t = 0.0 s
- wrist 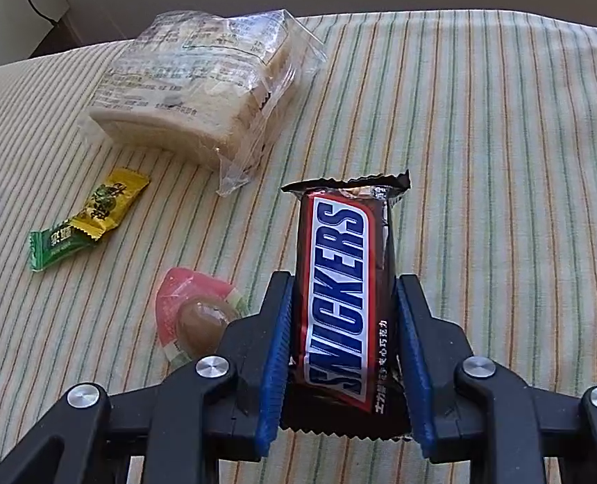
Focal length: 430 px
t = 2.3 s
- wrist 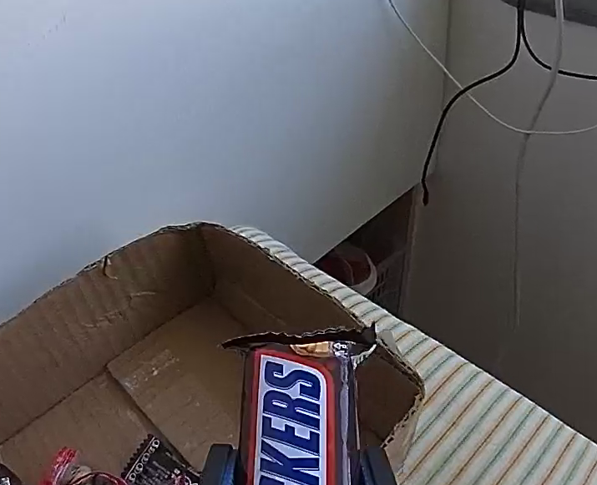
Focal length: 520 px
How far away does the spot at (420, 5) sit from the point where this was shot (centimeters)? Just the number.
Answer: 46.5
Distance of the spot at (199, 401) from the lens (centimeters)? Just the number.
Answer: 25.4
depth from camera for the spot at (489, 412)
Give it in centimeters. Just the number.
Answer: 24.3
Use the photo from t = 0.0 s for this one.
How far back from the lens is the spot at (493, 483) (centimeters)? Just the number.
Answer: 5.3
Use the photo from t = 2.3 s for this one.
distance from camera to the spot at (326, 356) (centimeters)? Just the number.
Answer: 11.7
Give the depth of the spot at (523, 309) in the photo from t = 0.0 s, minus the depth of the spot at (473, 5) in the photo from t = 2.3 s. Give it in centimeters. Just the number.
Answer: -33.5
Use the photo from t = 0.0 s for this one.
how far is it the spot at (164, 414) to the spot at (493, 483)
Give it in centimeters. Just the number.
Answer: 5.6
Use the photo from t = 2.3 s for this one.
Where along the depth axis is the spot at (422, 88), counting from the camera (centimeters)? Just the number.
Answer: 53.0
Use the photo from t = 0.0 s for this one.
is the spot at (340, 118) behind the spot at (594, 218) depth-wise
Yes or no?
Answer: Yes
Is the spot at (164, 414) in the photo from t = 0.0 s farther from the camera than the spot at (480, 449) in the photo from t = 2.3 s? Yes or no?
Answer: No
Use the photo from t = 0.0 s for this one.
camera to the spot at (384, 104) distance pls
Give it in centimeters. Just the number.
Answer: 20.1
